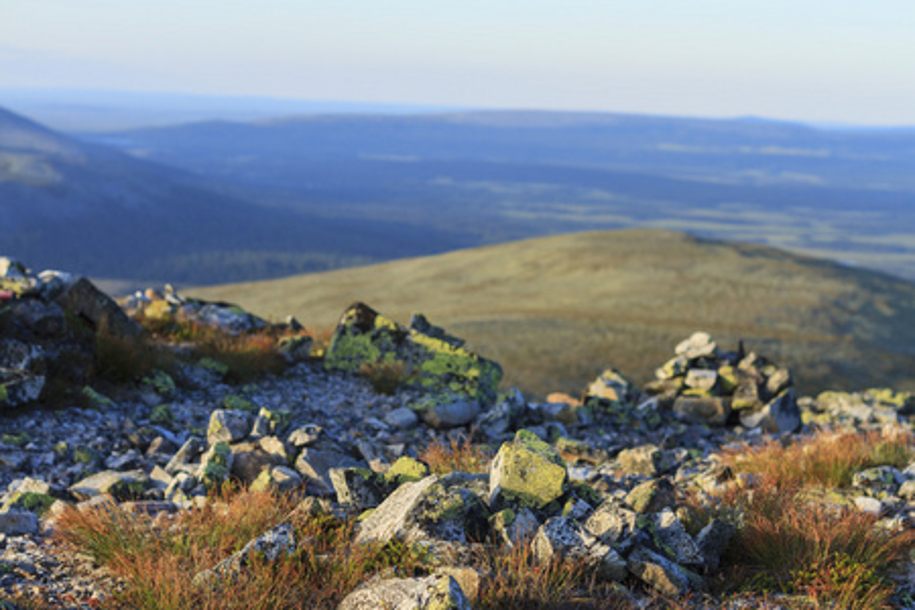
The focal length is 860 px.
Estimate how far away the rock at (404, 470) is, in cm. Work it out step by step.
Opposite edges: (384, 476), (427, 465)
True size: about 37.9 cm
Size in pixels = sqrt((427 - 384)^2 + (476 - 465)^2) = 44 px
Depth = focal length * true size / size in pixels = 860 * 37.9 / 44 = 740.8 cm
